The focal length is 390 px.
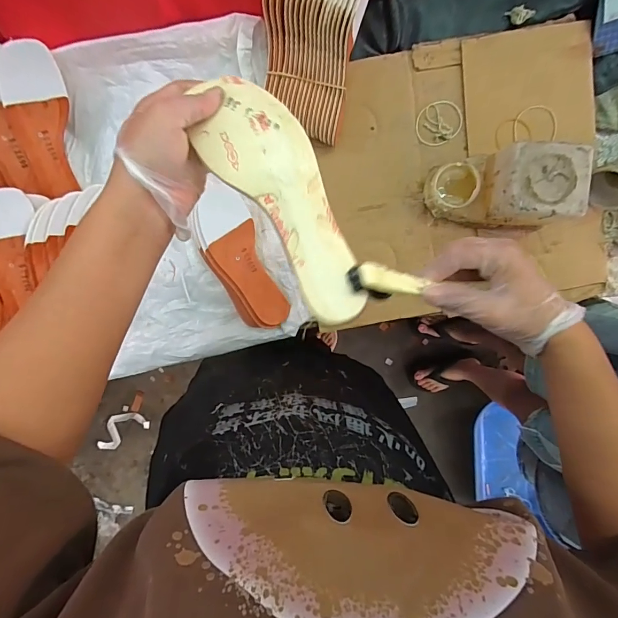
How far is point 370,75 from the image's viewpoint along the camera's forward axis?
2.085ft

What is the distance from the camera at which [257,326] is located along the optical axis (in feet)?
2.155

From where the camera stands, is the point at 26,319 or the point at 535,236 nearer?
the point at 26,319

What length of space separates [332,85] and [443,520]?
23.40 inches

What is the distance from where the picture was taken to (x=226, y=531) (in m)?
0.212

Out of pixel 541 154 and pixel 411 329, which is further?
pixel 411 329

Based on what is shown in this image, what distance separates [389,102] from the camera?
0.643 meters

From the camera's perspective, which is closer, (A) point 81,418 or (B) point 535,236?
(A) point 81,418

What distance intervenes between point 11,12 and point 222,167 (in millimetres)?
446

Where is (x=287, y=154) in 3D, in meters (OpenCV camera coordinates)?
(-0.017, -0.123, 0.314)

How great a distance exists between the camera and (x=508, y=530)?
0.223 m

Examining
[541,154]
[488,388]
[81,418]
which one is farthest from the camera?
[488,388]

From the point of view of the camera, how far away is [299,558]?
0.197 meters

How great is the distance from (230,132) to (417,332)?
1.236 metres

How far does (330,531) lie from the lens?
210mm

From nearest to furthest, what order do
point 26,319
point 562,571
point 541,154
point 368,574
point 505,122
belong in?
point 368,574
point 562,571
point 26,319
point 541,154
point 505,122

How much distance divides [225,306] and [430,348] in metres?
1.007

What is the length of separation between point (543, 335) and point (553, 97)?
537 mm

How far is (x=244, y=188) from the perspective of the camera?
1.033ft

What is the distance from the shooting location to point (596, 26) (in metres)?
0.631

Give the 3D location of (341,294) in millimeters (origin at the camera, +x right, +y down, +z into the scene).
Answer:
(27, -12, 323)

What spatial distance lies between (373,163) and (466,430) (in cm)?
103.3

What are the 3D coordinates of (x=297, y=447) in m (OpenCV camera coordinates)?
(-0.010, 0.124, 0.353)
